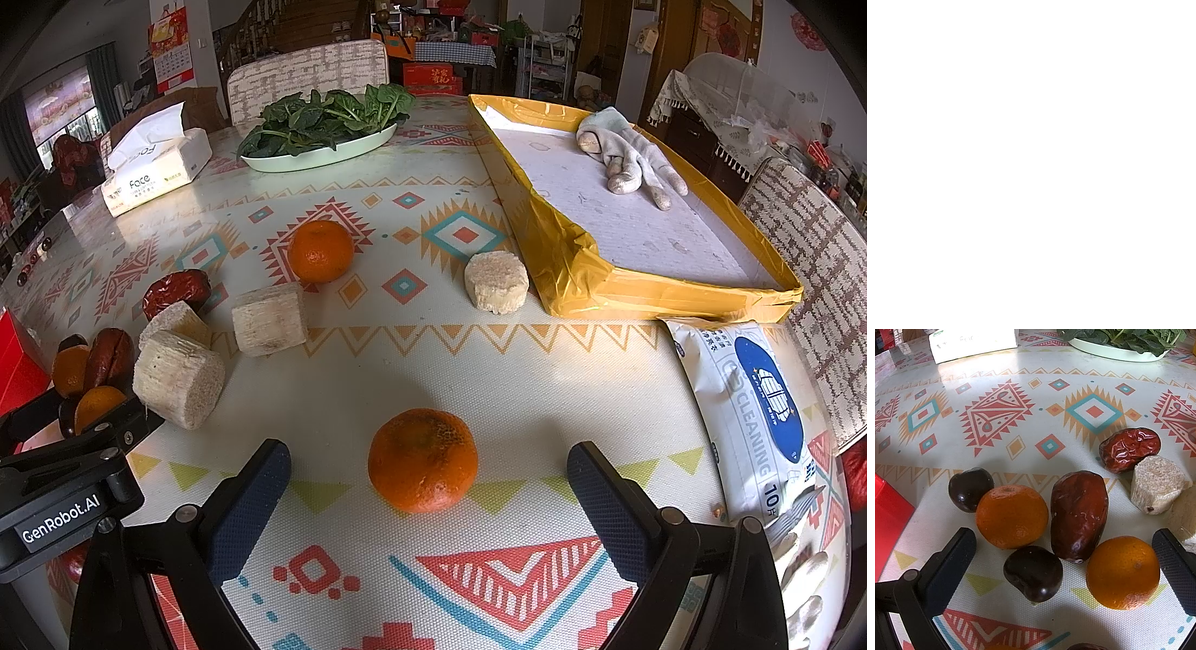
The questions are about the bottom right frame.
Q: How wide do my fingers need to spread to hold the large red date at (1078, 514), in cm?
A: about 2.8 centimeters
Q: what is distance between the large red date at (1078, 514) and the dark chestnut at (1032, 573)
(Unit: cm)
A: about 3.4 centimeters
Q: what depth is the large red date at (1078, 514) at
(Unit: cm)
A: about 9.5 centimeters
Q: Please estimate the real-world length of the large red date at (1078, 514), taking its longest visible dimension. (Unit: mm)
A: about 46 millimeters
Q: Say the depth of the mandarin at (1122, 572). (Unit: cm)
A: about 7.6 centimeters
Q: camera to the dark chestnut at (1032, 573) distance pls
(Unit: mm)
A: about 81 millimeters
